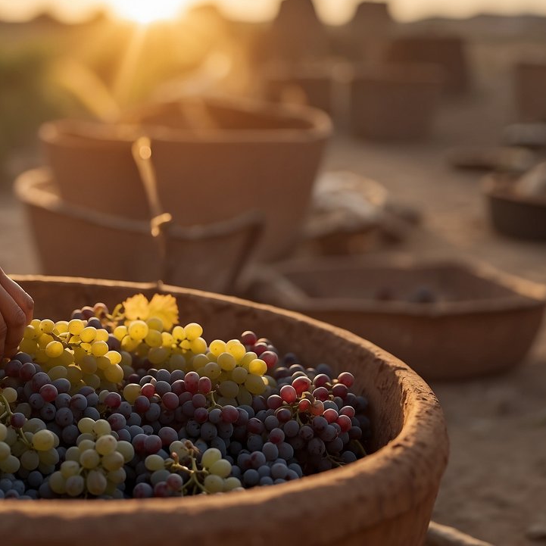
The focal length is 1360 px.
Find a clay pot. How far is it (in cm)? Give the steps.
Position in the image: (419, 310)
Edges: (257, 282), (538, 330)
Size in pixels = sqrt((538 - 257)**2 + (330 - 282)**2) = 285 px
Physical size ~ 45.6 cm
Depth = focal length * physical size / size in pixels = 1360 * 45.6 / 285 = 217.6 cm
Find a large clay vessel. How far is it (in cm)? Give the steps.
Position in the image: (200, 163)
Edges: (46, 155), (316, 167)
Size in pixels = sqrt((316 - 46)**2 + (167 - 155)**2) = 270 px
Physical size ~ 47.4 cm
Depth = focal length * physical size / size in pixels = 1360 * 47.4 / 270 = 238.8 cm
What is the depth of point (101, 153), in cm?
229.6
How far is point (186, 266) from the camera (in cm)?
202.9
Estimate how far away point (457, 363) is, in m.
2.156
